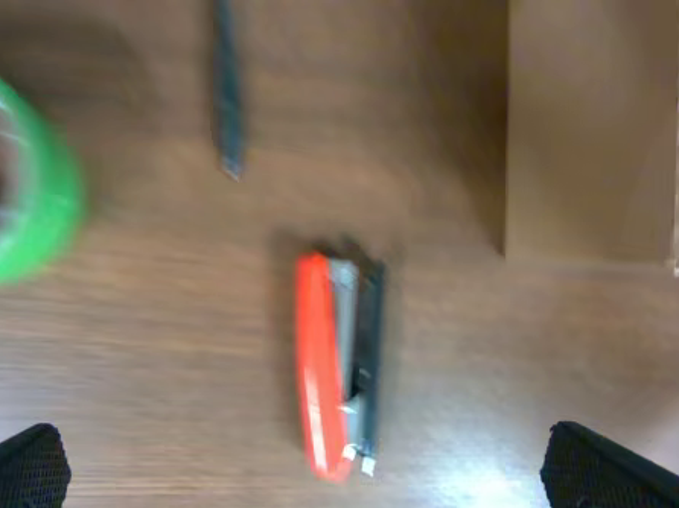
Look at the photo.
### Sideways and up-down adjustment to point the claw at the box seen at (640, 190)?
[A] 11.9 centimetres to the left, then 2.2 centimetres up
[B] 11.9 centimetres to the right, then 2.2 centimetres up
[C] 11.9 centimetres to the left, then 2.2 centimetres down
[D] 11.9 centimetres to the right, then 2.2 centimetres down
[B] 11.9 centimetres to the right, then 2.2 centimetres up

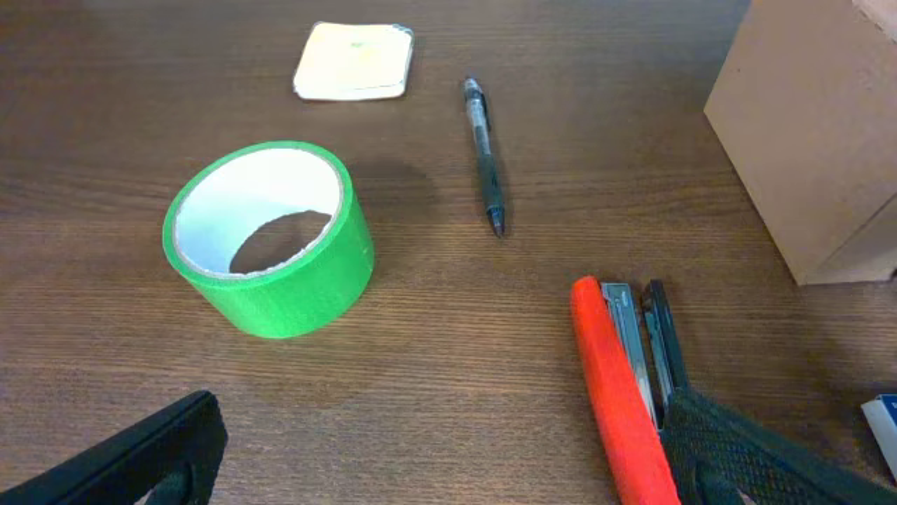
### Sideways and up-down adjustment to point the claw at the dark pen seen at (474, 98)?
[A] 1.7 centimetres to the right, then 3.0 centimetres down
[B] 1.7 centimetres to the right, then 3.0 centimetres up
[B] 1.7 centimetres to the right, then 3.0 centimetres up

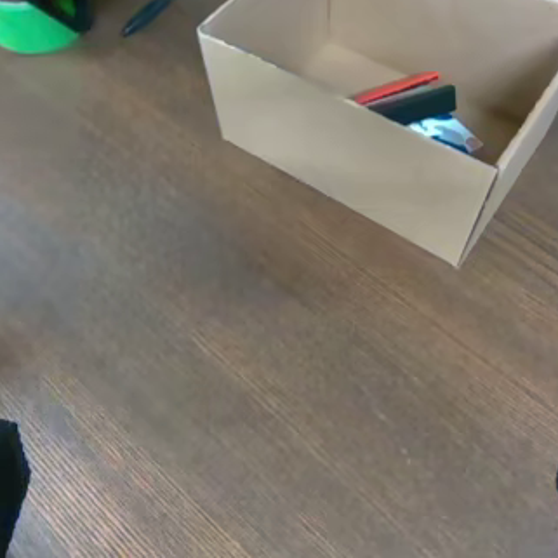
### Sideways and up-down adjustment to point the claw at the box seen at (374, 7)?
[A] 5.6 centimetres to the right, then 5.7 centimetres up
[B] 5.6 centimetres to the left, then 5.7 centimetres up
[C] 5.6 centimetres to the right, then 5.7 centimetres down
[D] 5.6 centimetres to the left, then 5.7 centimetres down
[A] 5.6 centimetres to the right, then 5.7 centimetres up

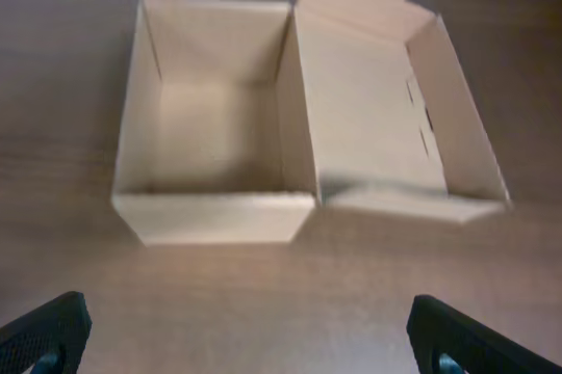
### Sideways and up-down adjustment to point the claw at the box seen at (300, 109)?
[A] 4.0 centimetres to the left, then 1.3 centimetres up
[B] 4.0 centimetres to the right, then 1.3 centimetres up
[B] 4.0 centimetres to the right, then 1.3 centimetres up

